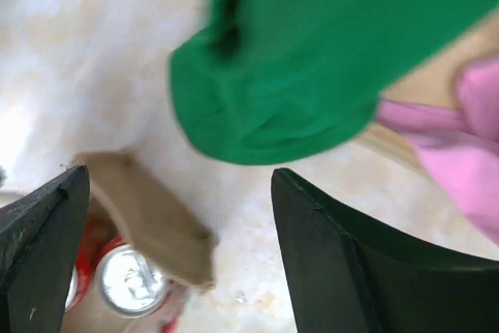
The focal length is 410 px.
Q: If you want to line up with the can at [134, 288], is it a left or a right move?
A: Left
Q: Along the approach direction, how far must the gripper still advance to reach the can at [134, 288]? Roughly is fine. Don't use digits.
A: Sixteen millimetres
